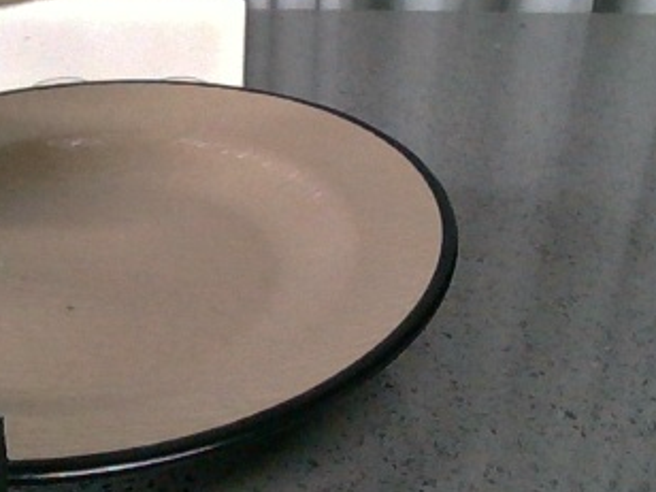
Weighing point (x=33, y=52) against point (x=13, y=209) for camera distance, the nearer is point (x=13, y=209).
The direct distance between point (x=382, y=113) and point (x=64, y=177) works out to 8.1 in.
Weighing point (x=503, y=378) against point (x=64, y=177) for camera distance, the nearer is point (x=503, y=378).
The depth of point (x=382, y=113) exceeds that of point (x=386, y=286) by 9.4 in.
